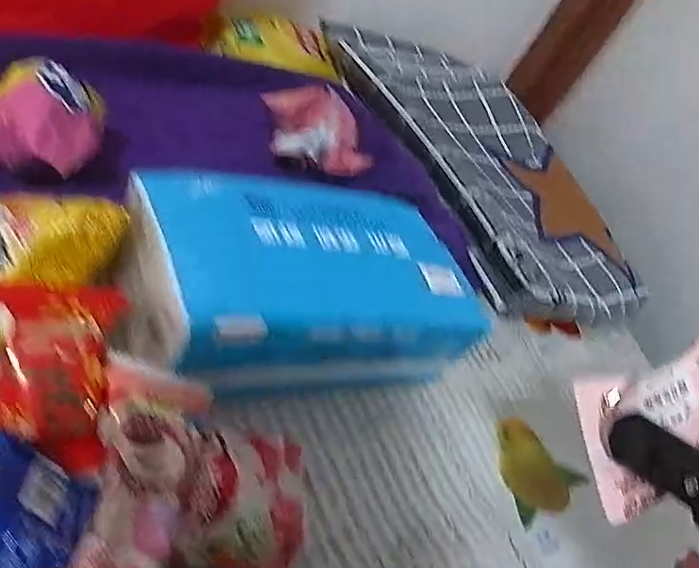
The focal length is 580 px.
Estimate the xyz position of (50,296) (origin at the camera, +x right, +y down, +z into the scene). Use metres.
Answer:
(-0.105, 0.001, 0.187)

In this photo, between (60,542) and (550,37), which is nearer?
(60,542)

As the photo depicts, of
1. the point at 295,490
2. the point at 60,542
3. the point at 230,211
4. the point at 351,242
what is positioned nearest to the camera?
the point at 60,542

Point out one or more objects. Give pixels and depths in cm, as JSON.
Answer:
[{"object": "red packet", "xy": [50, 365], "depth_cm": 17.2}, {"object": "blue packet", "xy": [8, 517], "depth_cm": 13.5}]

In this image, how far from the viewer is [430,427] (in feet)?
0.933

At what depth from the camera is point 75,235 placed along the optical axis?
195 millimetres

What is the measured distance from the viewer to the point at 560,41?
68.2 cm

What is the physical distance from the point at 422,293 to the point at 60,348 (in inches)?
5.95

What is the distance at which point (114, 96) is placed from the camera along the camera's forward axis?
370mm

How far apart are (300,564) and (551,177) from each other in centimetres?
50.9

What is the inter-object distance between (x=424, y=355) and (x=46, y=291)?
0.168 meters

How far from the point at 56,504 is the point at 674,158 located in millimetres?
704

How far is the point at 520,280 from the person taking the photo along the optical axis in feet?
1.256

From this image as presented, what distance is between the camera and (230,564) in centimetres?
16.5

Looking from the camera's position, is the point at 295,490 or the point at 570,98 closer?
the point at 295,490

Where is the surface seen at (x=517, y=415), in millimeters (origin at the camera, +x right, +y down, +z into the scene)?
(102, 73, 331)

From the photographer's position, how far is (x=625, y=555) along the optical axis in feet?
0.974

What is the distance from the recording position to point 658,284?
0.630m
